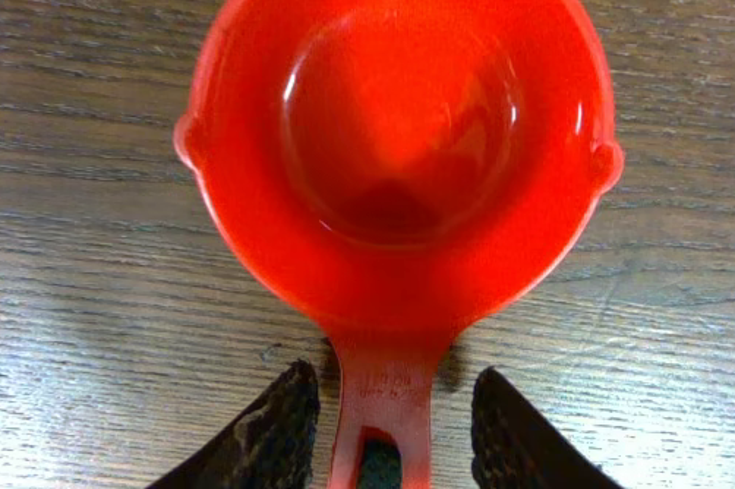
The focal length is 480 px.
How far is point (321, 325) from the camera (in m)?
0.078
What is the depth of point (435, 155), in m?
0.092
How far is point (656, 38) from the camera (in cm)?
9.6
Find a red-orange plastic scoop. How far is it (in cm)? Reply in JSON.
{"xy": [397, 147], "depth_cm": 9.1}
